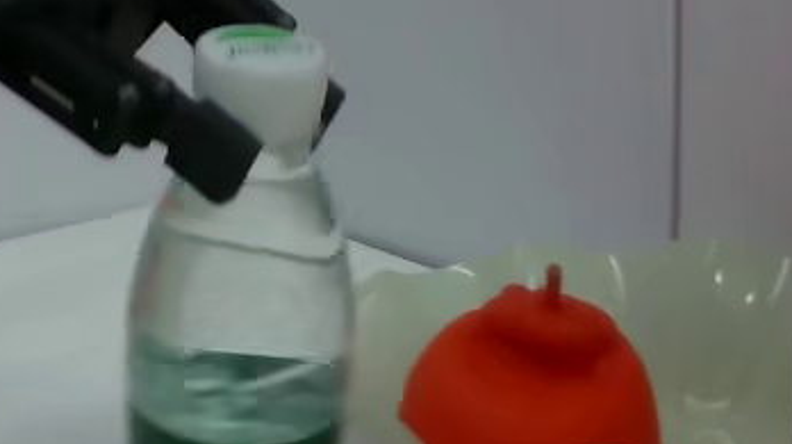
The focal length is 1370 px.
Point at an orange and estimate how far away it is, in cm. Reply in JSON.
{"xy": [526, 385], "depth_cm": 43.8}
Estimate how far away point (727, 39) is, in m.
0.520
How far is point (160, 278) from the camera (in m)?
0.359
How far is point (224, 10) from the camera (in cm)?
36.5
